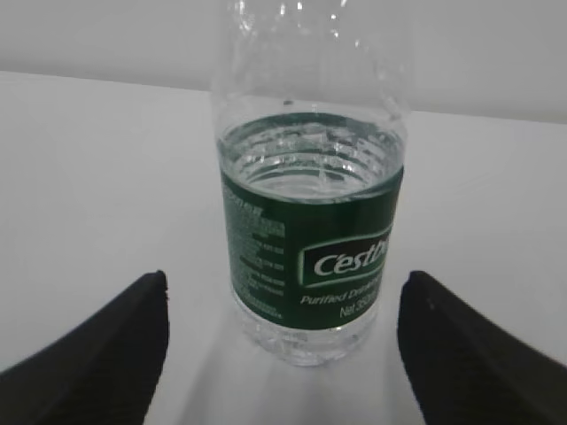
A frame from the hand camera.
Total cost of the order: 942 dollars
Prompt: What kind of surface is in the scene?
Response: A plain, pale grey-white surface

Prompt: For my depth test, please say which of pixel [213, 236] and the bottle at [309, 222] is the farther object. Reply in plain English.
Response: Between the bottle at [309, 222] and pixel [213, 236], the one that lies farther from the camera is pixel [213, 236].

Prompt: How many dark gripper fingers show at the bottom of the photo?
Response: There are two dark gripper fingers.

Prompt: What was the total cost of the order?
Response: The total cost of the order was 942 dollars.

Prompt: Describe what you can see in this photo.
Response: A clear plastic bottle with a dark green label stands upright on a plain pale surface, and its top is cut off by the edge of the photo. It is partly filled with clear liquid. Two dark, blurry gripper fingers reach in from the bottom corners.

